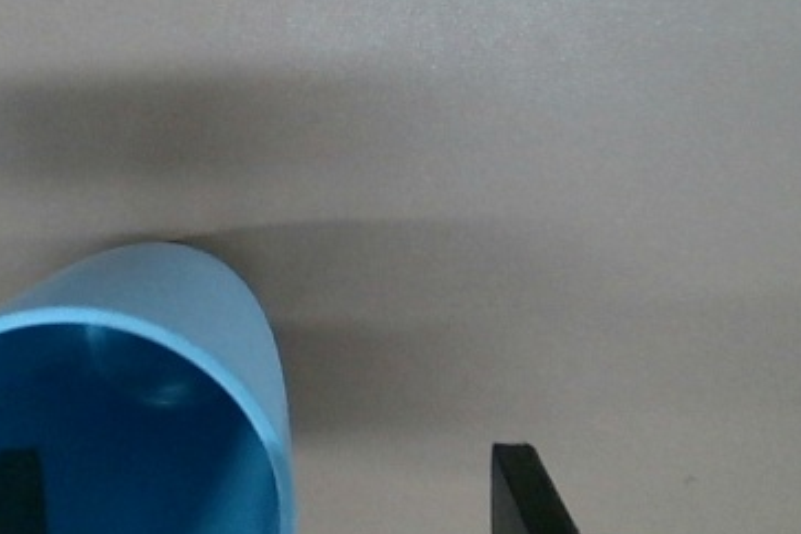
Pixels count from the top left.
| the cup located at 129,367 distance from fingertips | 9.8 centimetres |
